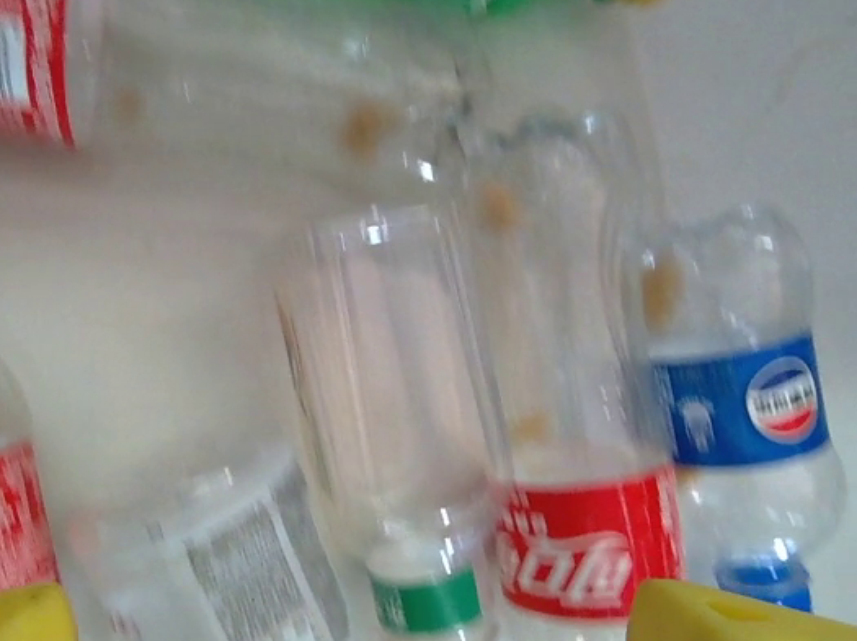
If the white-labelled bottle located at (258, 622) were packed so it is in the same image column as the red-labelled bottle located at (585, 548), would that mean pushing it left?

no

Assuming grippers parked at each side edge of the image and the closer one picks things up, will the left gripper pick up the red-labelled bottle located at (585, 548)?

no

